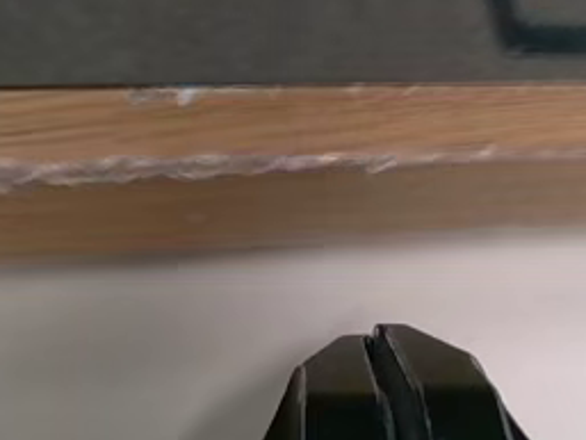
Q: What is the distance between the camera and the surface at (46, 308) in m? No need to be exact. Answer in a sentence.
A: From the lens, the surface at (46, 308) is about 0.11 m away.
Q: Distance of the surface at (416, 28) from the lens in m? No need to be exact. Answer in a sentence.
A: The surface at (416, 28) sits 0.11 m from the camera.
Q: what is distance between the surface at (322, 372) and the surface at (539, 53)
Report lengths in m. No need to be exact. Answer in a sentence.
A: The real-world distance between the surface at (322, 372) and the surface at (539, 53) is approximately 0.05 m.
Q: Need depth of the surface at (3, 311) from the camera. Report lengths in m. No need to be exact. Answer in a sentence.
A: The surface at (3, 311) lies at roughly 0.11 m from the camera.
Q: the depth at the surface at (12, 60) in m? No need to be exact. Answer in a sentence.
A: The camera is separated from the surface at (12, 60) by 0.09 m.
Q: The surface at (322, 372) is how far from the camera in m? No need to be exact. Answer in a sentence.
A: The surface at (322, 372) has a depth from the camera of 0.08 m.
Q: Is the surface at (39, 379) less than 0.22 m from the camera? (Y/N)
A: Y.
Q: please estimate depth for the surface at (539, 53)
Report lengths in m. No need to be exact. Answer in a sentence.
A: Judging by eye, the surface at (539, 53) is 0.11 m from the camera.
